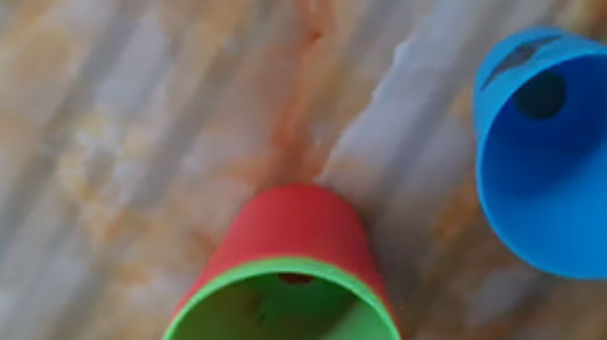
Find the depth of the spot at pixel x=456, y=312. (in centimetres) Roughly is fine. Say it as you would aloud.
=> Forty-two centimetres
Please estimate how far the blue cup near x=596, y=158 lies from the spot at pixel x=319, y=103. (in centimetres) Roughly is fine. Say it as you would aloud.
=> Eleven centimetres
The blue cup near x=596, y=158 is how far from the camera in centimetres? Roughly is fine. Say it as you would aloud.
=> Thirty-seven centimetres
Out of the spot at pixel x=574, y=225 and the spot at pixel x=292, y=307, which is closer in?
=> The spot at pixel x=574, y=225
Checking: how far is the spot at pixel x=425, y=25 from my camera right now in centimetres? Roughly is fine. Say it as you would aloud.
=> Thirty-eight centimetres
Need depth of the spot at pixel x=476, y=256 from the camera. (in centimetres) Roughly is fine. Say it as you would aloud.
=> Forty-one centimetres
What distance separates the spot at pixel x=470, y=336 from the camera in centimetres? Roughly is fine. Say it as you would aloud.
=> Forty-two centimetres
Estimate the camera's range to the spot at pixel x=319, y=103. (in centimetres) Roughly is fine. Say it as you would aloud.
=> Thirty-nine centimetres
